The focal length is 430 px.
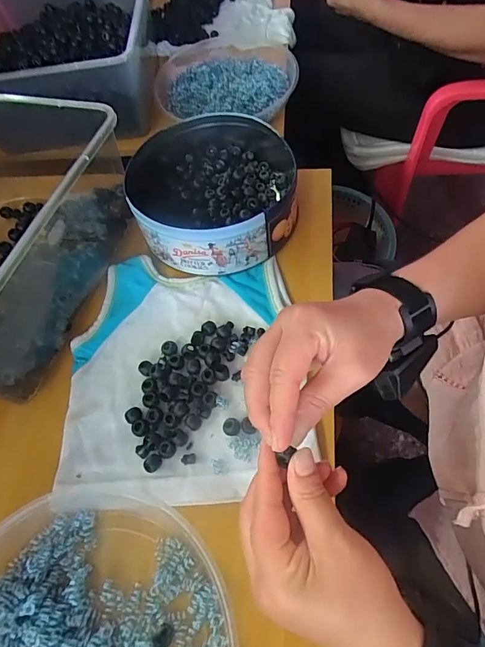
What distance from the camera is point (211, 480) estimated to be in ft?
1.253

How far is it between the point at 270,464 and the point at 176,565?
137 millimetres

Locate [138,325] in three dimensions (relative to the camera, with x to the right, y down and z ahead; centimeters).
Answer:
(-11.0, 0.1, 45.8)

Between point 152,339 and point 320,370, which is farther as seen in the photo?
point 152,339

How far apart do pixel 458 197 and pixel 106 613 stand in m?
1.136

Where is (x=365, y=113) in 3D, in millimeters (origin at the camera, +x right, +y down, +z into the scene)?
(258, -442, 852)

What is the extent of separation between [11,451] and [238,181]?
381 mm

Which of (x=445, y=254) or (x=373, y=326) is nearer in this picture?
(x=373, y=326)

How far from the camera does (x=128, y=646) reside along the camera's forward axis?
33.3cm

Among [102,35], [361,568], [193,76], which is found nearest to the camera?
[361,568]

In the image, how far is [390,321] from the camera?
303 millimetres

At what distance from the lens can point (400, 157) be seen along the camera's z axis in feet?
2.558

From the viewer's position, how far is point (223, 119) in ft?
1.644

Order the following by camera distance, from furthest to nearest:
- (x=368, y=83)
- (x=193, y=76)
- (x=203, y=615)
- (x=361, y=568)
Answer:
1. (x=368, y=83)
2. (x=193, y=76)
3. (x=203, y=615)
4. (x=361, y=568)

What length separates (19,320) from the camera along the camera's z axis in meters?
0.462

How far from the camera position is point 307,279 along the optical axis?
0.503 m

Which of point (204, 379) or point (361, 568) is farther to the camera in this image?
point (204, 379)

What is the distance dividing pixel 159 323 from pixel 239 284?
96 millimetres

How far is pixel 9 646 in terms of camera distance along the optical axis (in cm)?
32.9

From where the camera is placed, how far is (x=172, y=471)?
392 mm

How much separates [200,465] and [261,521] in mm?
133

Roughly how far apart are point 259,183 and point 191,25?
1.561ft

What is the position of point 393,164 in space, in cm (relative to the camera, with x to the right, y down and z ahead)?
(29.3, -30.9, 79.2)
